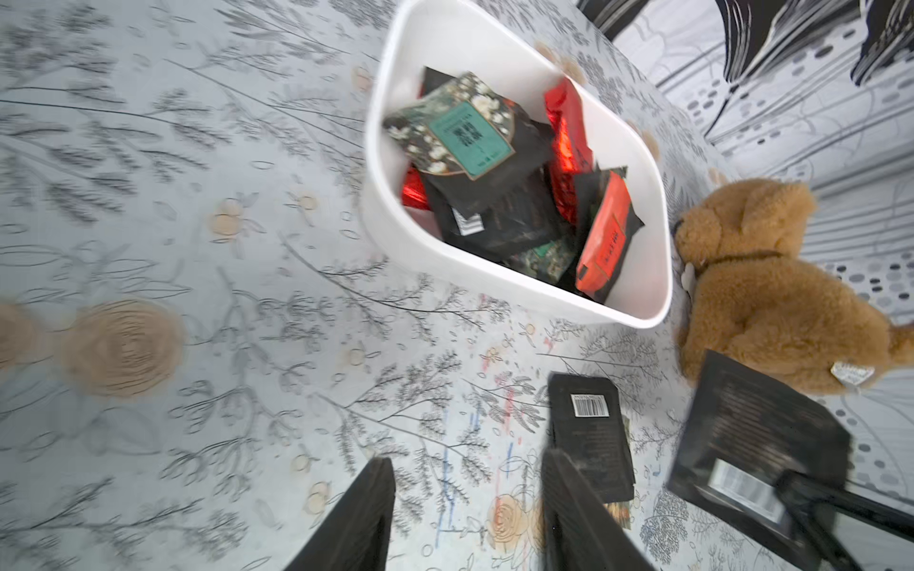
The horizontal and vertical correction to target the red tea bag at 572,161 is 3 in right and 2 in up.
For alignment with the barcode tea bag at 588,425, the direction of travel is right.
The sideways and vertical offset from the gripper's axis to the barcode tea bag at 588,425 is 4 in right and 5 in down.
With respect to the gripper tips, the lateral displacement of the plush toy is 12 in right.
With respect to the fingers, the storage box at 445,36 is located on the left.
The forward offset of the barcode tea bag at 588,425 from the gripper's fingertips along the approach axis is 5 in.
